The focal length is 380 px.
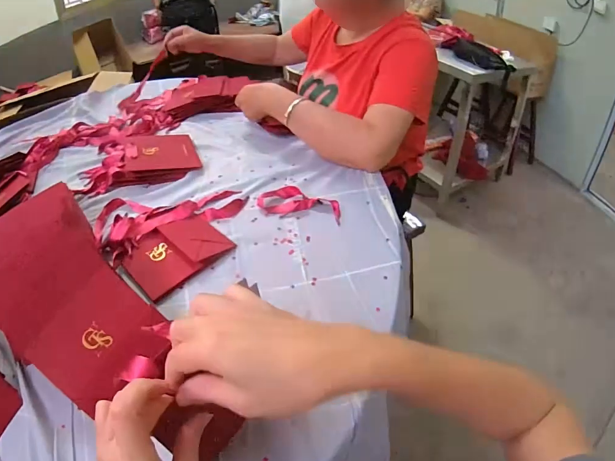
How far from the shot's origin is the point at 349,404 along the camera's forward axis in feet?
1.137

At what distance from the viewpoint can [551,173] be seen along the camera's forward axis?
2521 mm

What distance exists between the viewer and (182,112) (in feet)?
2.768

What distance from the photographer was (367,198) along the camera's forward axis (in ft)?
1.996

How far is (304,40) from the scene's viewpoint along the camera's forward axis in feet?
2.959

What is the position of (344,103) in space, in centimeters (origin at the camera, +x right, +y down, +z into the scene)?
(8.2, -27.7, 78.8)

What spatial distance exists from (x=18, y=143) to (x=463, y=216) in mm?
1932

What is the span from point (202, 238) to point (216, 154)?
0.245 meters

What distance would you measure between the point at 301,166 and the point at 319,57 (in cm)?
35.4

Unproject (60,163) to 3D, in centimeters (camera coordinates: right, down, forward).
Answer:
(-57.4, -17.4, 74.3)

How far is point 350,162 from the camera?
639 millimetres

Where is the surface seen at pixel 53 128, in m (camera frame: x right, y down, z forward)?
(-0.746, -0.328, 0.915)

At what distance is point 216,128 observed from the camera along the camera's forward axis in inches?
31.66

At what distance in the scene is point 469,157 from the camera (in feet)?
7.114

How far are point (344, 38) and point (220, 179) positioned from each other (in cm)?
43.6

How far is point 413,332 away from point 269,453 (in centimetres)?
100.1

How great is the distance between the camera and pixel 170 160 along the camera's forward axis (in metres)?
0.662
